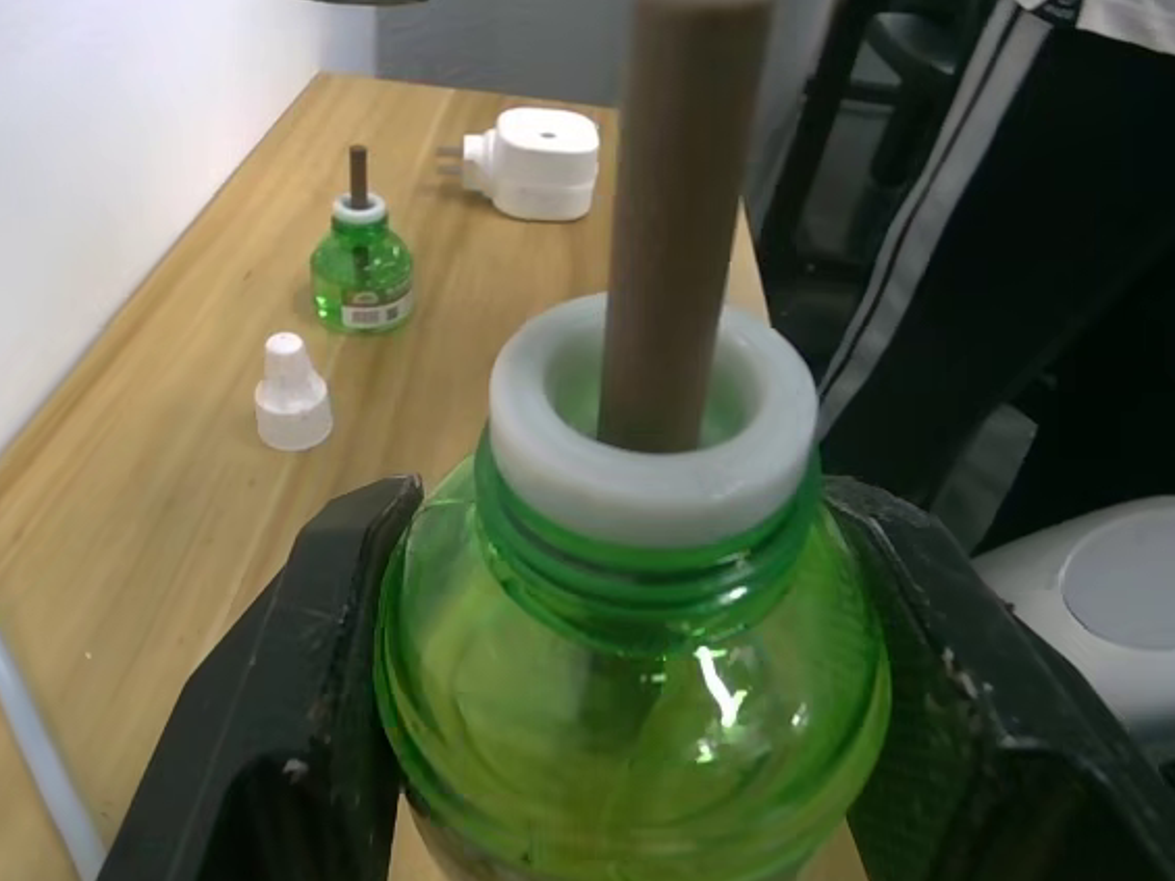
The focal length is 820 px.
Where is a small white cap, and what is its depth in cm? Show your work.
Location: (292, 402)
Opposite edges: (286, 332), (297, 450)
Span in the image = sqrt((297 - 286)^2 + (450 - 332)^2) = 119 px
Physical span: about 4.1 cm
Depth = focal length * physical span / span in the image = 820 * 4.1 / 119 = 28.3 cm
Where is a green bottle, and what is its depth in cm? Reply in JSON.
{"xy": [360, 262], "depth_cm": 30.8}
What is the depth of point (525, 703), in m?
0.063
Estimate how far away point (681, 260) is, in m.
0.055
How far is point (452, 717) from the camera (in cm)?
6.4
